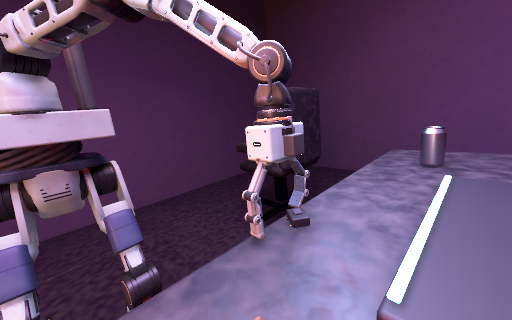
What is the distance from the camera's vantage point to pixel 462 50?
2.082 metres

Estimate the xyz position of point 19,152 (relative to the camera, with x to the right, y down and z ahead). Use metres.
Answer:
(-0.611, -0.019, 0.547)

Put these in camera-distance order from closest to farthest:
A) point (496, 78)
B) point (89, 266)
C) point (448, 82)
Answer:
point (89, 266)
point (496, 78)
point (448, 82)

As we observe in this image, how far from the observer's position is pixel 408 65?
7.896 feet

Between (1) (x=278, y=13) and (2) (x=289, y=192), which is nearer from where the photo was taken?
(2) (x=289, y=192)

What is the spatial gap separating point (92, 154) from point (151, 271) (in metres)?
0.437

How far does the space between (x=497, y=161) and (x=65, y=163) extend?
1.277 meters

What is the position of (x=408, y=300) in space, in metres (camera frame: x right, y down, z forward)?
(0.146, 0.134, 0.202)

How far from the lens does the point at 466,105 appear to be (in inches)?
84.39

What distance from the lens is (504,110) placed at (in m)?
1.972

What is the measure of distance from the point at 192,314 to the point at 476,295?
28.5 cm

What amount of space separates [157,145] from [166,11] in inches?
98.36

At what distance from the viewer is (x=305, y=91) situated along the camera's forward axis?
1.618 metres

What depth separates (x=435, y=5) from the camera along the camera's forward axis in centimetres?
214.8

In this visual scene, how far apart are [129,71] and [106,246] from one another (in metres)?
1.813

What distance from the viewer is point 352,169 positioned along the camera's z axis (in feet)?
10.295

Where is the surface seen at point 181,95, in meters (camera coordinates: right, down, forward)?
(-0.978, -0.847, 2.779)

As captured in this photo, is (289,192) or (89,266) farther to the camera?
(289,192)

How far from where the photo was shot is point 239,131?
11.458 feet

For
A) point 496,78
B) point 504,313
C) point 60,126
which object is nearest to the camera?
point 504,313

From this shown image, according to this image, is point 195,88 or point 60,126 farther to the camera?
point 195,88

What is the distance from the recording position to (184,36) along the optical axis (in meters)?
2.742

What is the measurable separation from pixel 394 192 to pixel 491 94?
253.6 cm
